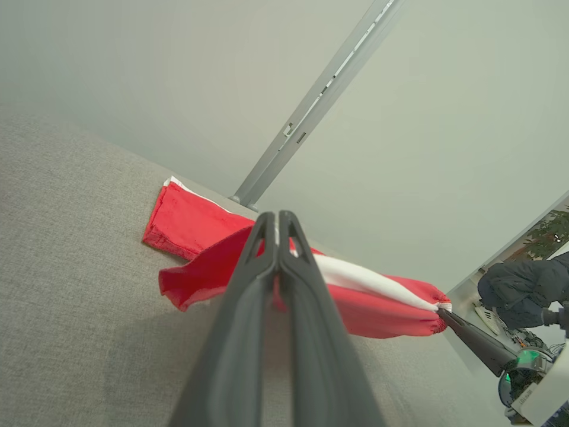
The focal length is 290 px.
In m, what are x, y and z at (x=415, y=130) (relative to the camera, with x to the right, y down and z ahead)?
(0.374, -0.238, 0.839)

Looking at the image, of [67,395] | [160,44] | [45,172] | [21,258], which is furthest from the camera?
[160,44]

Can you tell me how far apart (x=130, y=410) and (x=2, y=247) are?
15.2 cm

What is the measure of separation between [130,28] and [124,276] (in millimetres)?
564

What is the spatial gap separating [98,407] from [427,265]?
1235mm

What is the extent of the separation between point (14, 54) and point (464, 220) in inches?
54.59

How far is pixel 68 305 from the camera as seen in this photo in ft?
0.662

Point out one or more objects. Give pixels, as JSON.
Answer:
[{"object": "person", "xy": [534, 288]}, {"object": "red cloth", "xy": [374, 296]}]

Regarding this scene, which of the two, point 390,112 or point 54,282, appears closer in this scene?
point 54,282

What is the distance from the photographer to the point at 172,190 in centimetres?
38.2

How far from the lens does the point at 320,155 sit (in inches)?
32.46

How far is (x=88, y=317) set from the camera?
8.08 inches

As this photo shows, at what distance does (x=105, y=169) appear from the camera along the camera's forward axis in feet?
1.112

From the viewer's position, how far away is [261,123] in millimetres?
732

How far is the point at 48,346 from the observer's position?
17.7cm

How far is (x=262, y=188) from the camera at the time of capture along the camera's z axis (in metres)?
0.847

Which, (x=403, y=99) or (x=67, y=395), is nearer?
(x=67, y=395)

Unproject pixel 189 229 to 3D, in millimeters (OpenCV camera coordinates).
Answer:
(-117, 19, 349)
